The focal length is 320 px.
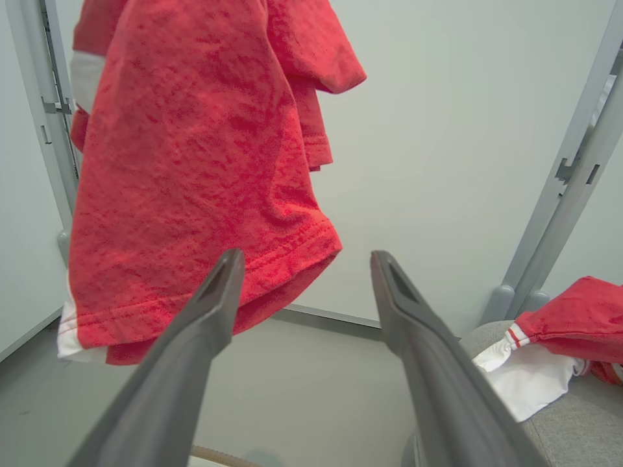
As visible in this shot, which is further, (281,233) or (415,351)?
(281,233)

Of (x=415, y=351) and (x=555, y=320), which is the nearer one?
(x=415, y=351)

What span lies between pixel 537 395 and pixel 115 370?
732mm

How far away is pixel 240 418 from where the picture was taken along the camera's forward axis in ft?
1.93

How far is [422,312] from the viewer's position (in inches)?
3.21

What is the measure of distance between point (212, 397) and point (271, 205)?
60.5cm

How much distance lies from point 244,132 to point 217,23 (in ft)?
0.15

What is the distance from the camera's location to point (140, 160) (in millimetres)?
138

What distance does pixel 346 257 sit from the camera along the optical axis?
702 mm

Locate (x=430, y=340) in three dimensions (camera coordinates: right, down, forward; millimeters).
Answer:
(27, 24, 74)

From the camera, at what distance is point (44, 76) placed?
0.56 metres

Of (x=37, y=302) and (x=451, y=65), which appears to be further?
(x=37, y=302)

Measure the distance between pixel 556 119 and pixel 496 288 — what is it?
13.08 inches

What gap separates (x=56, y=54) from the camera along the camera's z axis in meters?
0.57

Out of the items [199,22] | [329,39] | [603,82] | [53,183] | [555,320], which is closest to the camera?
[199,22]

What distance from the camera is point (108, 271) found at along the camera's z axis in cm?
14.6

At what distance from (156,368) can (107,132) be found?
4.52 inches

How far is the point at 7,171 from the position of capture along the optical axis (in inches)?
20.07

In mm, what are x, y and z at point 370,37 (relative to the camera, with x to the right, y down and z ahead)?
(97, -321, 519)

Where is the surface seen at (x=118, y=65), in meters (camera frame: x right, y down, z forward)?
(-0.080, -0.070, 0.125)

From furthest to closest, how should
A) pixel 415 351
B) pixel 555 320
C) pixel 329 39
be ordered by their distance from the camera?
pixel 555 320
pixel 329 39
pixel 415 351

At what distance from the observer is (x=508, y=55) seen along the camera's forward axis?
19.74 inches

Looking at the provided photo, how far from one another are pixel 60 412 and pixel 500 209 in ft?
2.97
